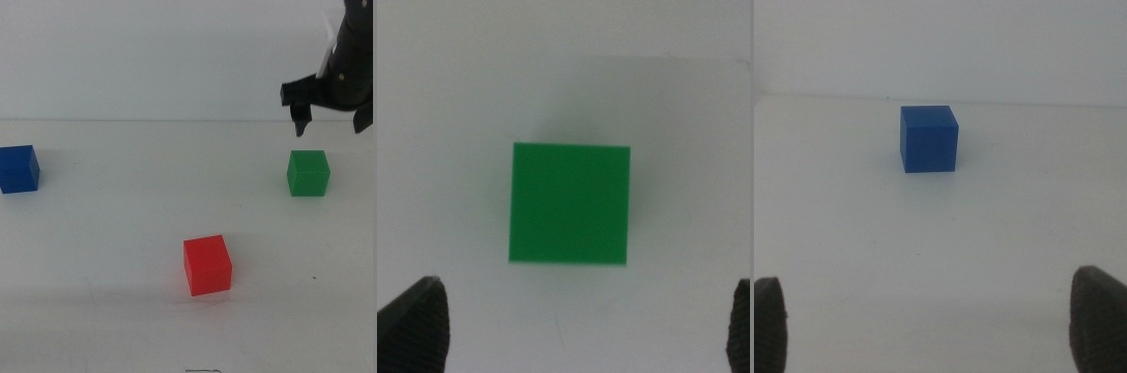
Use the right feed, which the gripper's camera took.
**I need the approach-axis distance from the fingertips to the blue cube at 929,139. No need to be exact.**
34 cm more.

